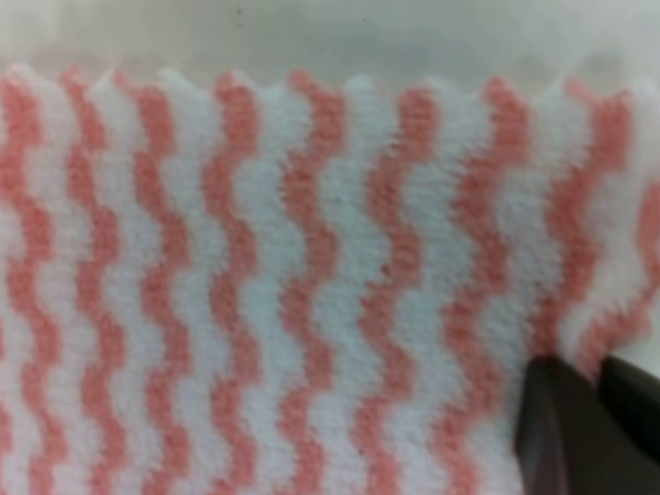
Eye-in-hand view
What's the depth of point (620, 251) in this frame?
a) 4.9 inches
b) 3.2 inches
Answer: a
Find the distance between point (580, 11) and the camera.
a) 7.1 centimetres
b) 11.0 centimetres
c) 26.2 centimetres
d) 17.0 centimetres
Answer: b
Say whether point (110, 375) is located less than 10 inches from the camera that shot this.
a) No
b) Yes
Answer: b
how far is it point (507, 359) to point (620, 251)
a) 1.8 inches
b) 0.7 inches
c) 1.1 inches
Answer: c
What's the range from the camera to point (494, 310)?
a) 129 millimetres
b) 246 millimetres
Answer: a
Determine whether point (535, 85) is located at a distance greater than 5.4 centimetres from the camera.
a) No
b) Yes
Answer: b
